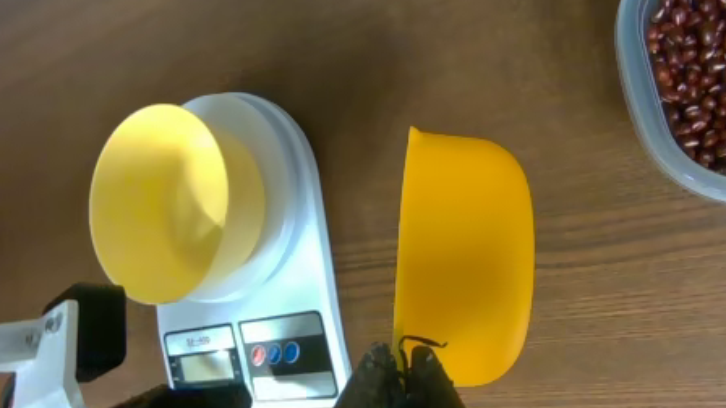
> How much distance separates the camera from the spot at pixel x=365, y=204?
Estimated at 35.0 cm.
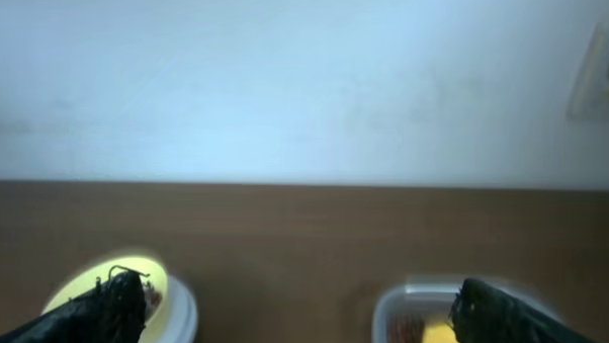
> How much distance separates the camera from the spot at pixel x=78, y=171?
Estimated at 69.1 cm.
